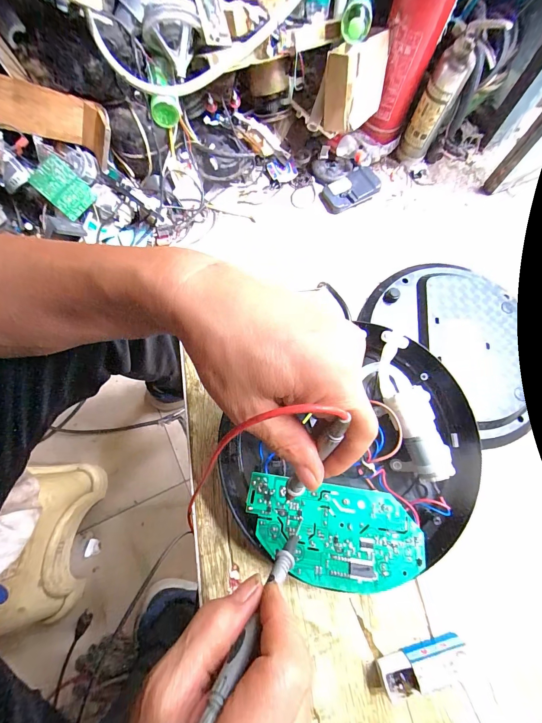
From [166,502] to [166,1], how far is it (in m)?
1.112

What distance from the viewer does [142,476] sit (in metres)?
0.730

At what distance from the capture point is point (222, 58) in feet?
2.420

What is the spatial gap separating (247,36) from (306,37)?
0.523 ft

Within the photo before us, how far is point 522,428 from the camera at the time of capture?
0.318m

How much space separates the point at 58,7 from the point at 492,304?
3.351 ft

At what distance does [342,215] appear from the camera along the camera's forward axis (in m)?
1.000

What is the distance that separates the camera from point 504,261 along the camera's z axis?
42.28 inches

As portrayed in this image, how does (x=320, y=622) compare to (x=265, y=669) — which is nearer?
(x=265, y=669)

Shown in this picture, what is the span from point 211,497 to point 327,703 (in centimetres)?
18.4

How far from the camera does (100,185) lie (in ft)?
2.738

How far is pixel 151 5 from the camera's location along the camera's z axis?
2.226 ft

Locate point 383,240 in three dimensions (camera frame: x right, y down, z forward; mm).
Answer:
(388, -417, 1073)

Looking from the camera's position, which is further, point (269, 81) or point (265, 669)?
point (269, 81)

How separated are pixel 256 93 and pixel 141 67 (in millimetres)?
284

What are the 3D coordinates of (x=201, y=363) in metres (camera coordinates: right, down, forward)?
(-0.036, 0.001, 0.160)

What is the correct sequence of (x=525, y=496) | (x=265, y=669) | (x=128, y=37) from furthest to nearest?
(x=128, y=37), (x=525, y=496), (x=265, y=669)

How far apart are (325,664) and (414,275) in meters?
0.391

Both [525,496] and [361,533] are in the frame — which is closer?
[361,533]

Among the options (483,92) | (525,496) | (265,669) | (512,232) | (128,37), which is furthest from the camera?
(512,232)

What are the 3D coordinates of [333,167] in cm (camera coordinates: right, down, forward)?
(20.1, -62.2, 100.3)

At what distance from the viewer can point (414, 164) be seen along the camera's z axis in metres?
1.035

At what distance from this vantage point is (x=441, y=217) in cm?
102.6
